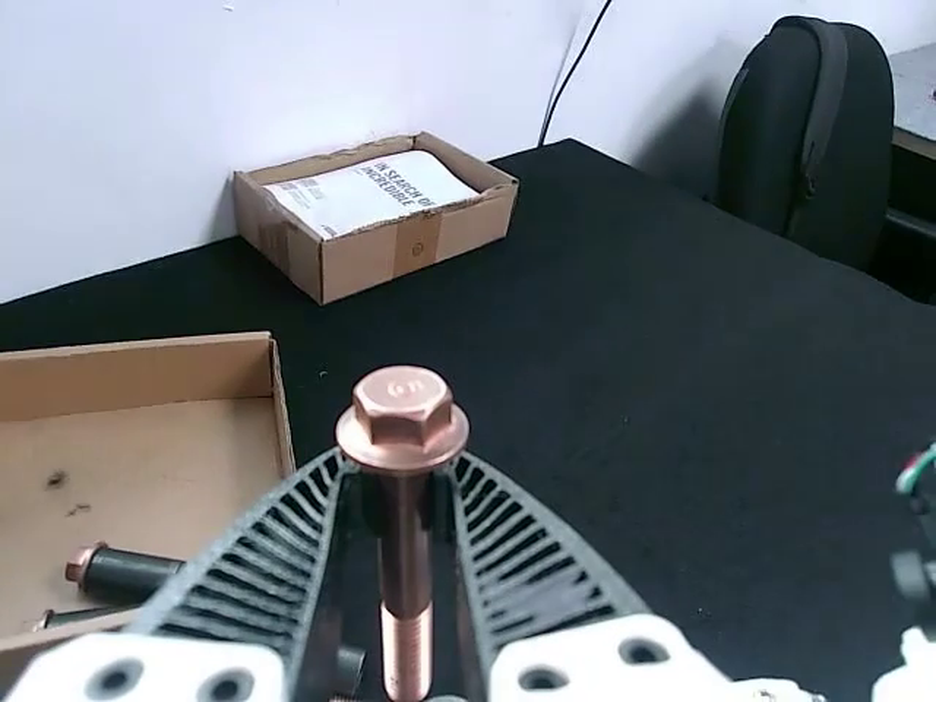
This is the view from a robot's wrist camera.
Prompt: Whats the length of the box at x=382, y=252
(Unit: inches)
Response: Around 8.3 in, longest side.

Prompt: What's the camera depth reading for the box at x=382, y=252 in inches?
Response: Around 18.3 in.

